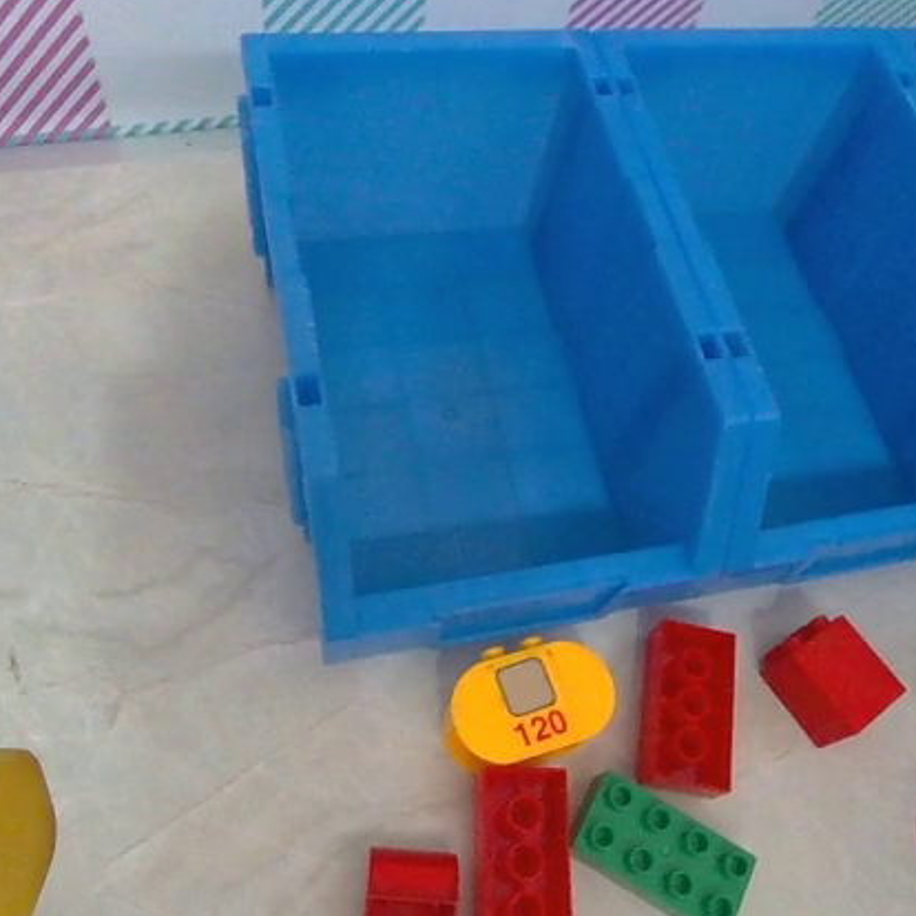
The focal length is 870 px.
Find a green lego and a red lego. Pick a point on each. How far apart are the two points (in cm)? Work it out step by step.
Green lego: at (649, 846), depth ≈ 31.8 cm
Red lego: at (826, 673), depth ≈ 34.7 cm
Gap in the image plane ≈ 9.5 cm
Depth gap = 34.7 − 31.8 = 2.9 cm
Total distance = √(gap in the image plane² + depth gap²) = √(9.5² + 2.9²) = 9.9 cm
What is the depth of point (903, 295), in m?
0.417
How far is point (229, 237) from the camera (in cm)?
44.2
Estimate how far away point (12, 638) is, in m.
0.336
